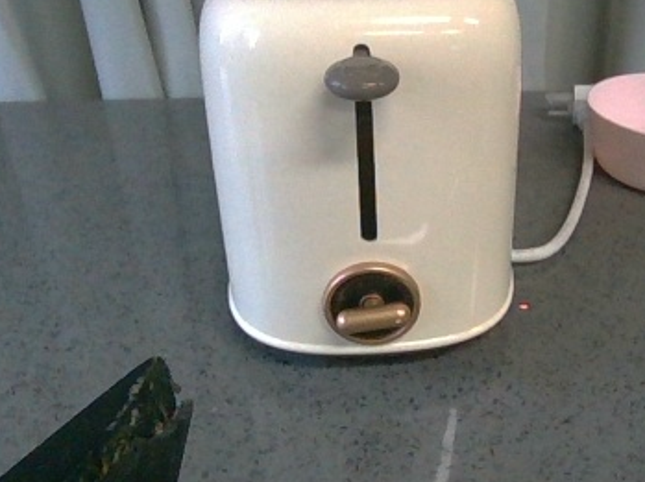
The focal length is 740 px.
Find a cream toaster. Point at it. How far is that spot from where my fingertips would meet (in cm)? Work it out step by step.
Where the fingertips would meet: pixel (469, 367), depth ≈ 10.2 cm
Cream toaster: pixel (361, 89), depth ≈ 22.9 cm
Ahead = object depth - fingertip depth = 22.9 - 10.2 = 12.7 cm
Right of the fingertips ≈ -2.2 cm
Down from the fingertips ≈ -5.9 cm
Straight-line distance = sqrt(ahead^2 + right^2 + down^2) = sqrt(12.7^2 + (-2.2)^2 + (-5.9)^2) = 14.2 cm
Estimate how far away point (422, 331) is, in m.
0.305
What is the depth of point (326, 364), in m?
0.328
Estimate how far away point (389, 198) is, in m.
0.274
